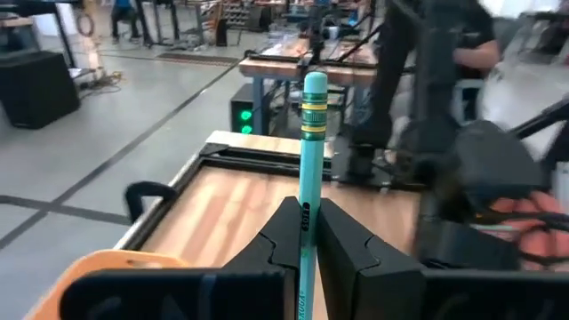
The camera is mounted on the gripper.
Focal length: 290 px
pixel (308, 263) range from camera (meters):
0.10
pixel (230, 117) range from camera (meters):
2.09
pixel (239, 188) range from camera (meters):
0.61
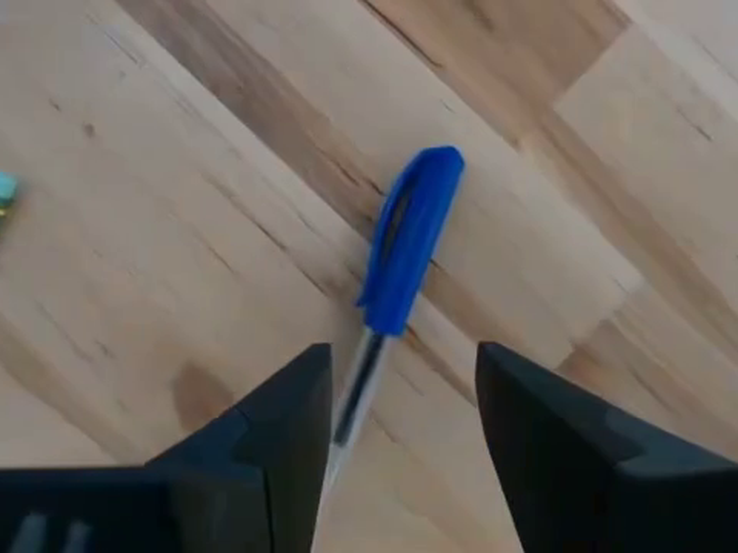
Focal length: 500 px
pixel (348, 251) range from camera (meters):
0.14
pixel (561, 433) range from camera (meters):
0.07
pixel (511, 386) range from camera (meters):
0.09
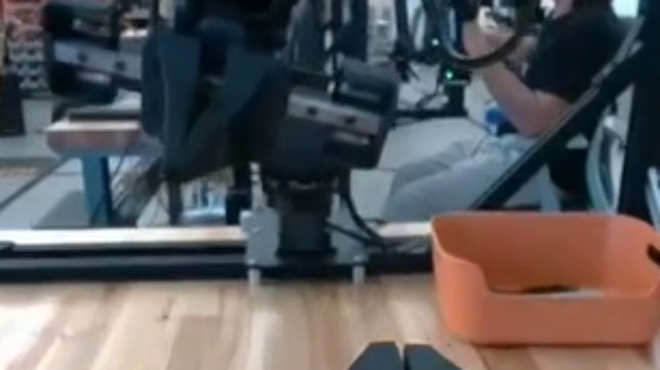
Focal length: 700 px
pixel (510, 289) range from camera (meters):
0.68
pixel (5, 31) range from camera (meters):
4.46
pixel (209, 18) range from camera (meters):
0.36
